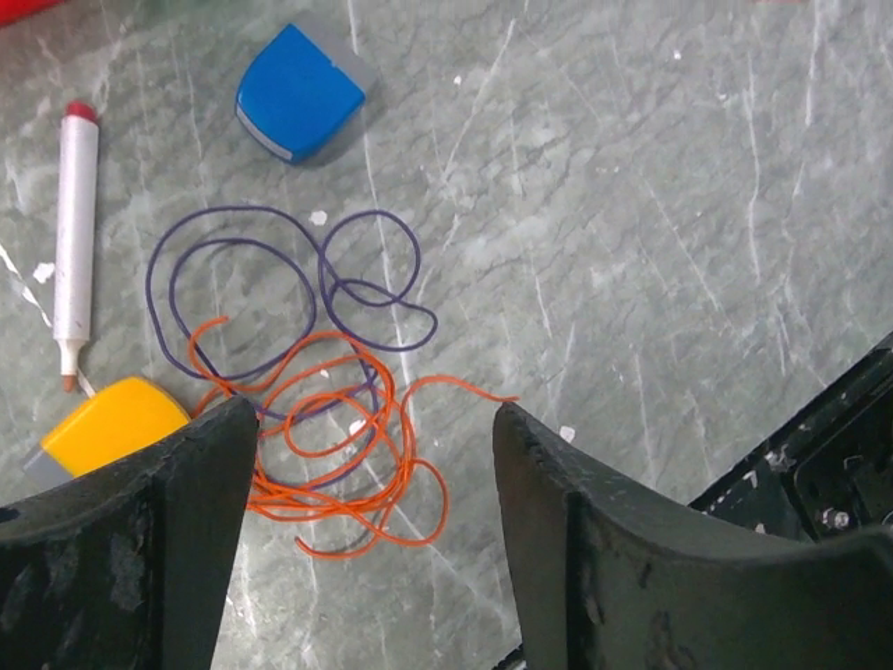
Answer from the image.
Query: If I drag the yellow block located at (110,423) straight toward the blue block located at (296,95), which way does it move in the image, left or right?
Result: right
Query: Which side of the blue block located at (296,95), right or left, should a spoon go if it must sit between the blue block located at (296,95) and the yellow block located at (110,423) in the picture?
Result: left
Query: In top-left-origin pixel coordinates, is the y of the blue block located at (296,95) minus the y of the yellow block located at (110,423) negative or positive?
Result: negative
